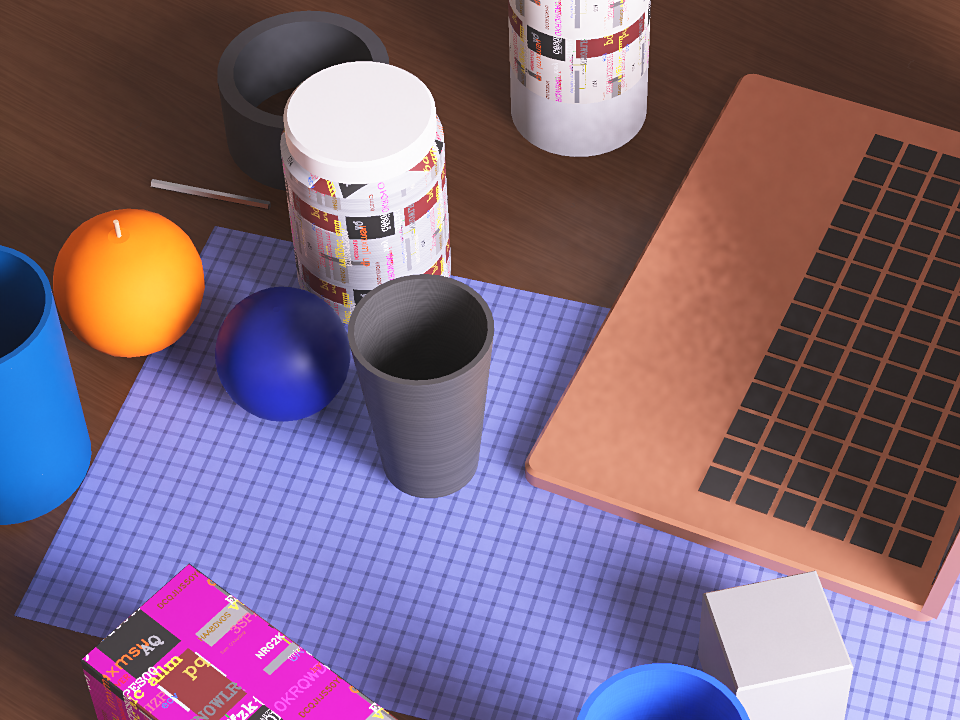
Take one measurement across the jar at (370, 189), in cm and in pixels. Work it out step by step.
Real span ≈ 7.8 cm
Opposite edges: (288, 201), (445, 180)
Apparent span = √((445 − 288)² + (201 − 180)²) = 158 px
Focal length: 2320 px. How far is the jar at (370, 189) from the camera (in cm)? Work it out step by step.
Depth = focal length × real span ÷ apparent span = 2320 × 7.8 ÷ 158 = 114.5 cm
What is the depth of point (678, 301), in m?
1.187
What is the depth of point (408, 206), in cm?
113.2
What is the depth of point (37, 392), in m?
1.069
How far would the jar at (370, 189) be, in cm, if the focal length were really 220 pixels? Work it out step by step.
Depth = focal length × real span ÷ apparent span = 220 × 7.8 ÷ 158 = 10.9 cm
